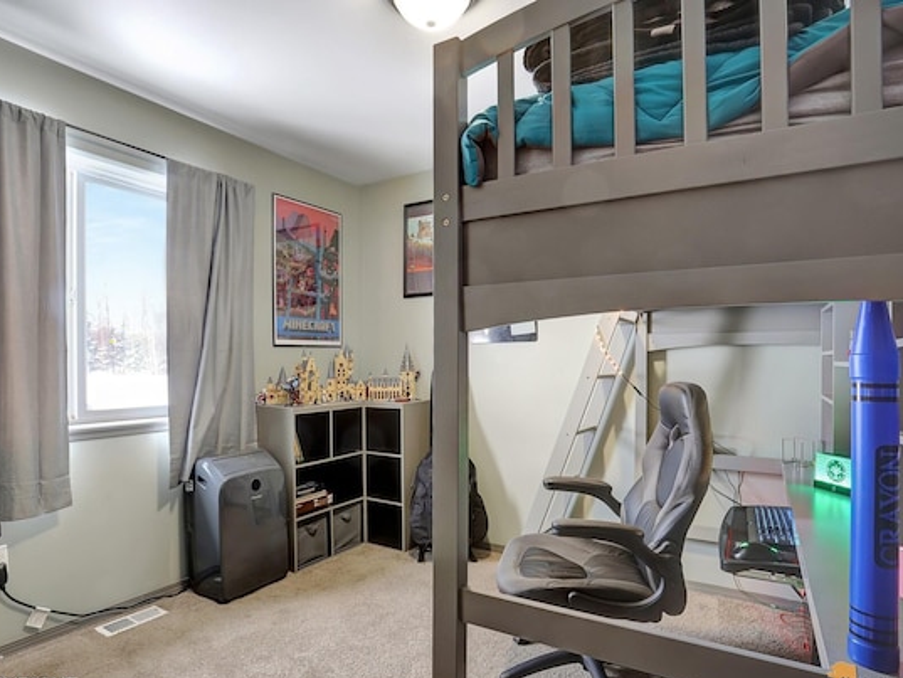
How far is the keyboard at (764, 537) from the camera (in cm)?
165.8
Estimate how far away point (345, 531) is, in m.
3.188
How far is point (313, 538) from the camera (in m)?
2.957
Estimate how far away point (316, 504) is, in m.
2.955
